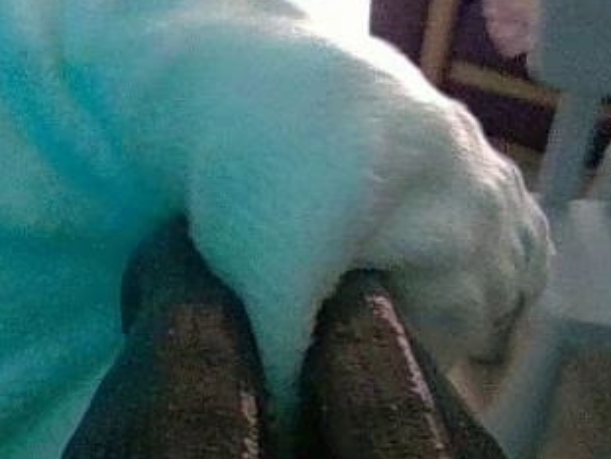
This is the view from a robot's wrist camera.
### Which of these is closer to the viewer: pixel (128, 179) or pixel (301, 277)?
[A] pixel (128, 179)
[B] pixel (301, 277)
[B] pixel (301, 277)

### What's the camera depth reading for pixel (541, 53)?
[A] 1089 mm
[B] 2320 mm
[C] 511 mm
[A] 1089 mm

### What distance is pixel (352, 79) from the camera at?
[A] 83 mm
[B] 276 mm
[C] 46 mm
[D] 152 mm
[A] 83 mm

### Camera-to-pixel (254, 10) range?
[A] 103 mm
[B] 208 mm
[A] 103 mm

